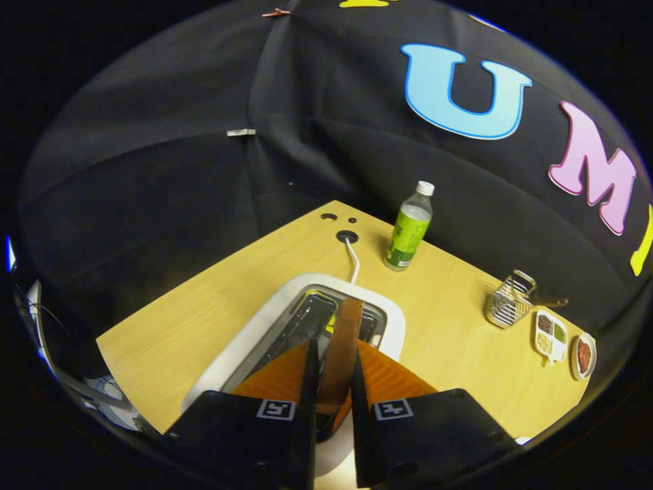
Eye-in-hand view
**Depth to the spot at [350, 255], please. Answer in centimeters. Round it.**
49

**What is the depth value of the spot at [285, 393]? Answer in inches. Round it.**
3

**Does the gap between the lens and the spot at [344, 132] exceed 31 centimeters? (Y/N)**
Y

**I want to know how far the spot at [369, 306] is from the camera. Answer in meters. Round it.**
0.19

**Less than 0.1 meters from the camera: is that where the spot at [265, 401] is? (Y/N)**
Y

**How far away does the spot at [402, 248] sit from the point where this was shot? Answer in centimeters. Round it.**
42

